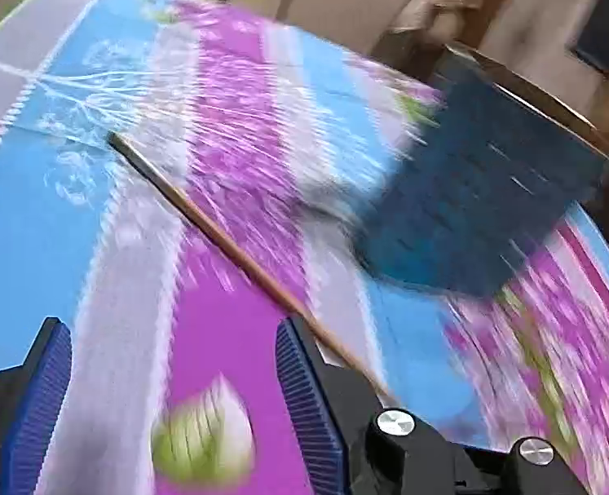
distance from camera to the spot at pixel column 108, row 483 - 0.161 m
distance from camera to the holder at column 475, row 202 - 0.287 m
the spot at pixel column 315, row 466 camera depth - 0.087 m
